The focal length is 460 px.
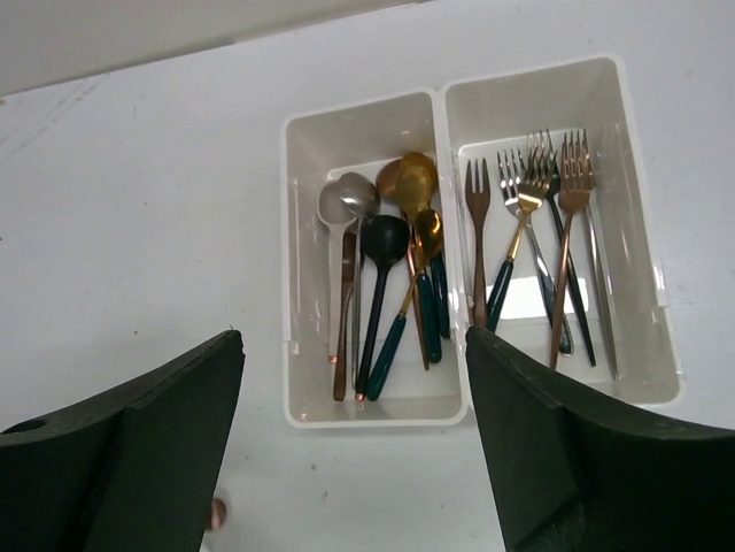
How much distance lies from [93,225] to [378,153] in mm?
363

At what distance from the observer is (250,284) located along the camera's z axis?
1.581 ft

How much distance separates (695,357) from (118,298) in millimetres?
580

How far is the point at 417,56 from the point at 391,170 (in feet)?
0.472

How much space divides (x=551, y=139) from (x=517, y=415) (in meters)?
0.397

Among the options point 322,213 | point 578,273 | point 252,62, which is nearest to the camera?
point 578,273

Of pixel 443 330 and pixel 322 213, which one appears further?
pixel 322 213

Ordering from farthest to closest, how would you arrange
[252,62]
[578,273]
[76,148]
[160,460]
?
1. [76,148]
2. [252,62]
3. [578,273]
4. [160,460]

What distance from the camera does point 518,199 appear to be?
42.4cm

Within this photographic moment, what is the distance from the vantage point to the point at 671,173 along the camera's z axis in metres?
0.405

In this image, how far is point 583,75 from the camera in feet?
1.187

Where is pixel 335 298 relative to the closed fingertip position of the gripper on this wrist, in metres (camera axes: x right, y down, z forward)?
(-0.028, -0.001, 0.299)

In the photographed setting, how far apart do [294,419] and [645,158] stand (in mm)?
386

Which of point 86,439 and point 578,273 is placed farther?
point 578,273

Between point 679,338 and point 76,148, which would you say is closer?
point 679,338

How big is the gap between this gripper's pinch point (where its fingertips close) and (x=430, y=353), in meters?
0.270

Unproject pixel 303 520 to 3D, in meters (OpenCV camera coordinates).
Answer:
(-0.062, 0.226, 0.423)

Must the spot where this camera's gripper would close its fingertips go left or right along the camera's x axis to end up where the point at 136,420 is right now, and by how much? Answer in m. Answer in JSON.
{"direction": "left", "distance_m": 0.037}

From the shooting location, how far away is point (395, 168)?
1.460 feet

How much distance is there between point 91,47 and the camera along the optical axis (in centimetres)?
55.8

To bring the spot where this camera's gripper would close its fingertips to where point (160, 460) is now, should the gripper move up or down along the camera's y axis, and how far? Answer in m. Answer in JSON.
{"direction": "down", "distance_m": 0.017}

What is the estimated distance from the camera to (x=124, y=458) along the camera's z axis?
0.078 metres

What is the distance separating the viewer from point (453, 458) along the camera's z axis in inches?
15.85

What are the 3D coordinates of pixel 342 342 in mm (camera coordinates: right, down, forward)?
(-26, 59, 431)

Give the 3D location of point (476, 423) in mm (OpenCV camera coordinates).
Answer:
(95, 129, 404)

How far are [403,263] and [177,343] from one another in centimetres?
26.0

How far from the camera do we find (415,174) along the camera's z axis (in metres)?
0.430
